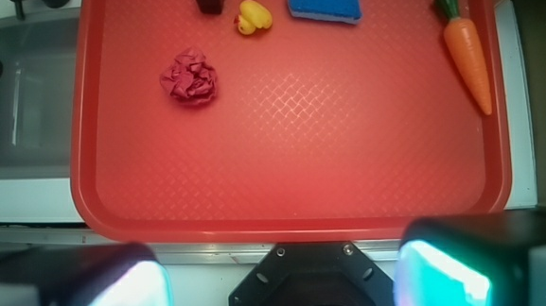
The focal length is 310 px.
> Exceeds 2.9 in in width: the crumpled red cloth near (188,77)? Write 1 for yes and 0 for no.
0
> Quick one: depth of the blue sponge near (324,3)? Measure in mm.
About 288 mm
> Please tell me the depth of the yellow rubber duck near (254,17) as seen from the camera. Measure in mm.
About 281 mm
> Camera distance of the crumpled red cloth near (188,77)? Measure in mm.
About 257 mm
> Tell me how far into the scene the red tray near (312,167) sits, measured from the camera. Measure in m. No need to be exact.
About 0.29 m
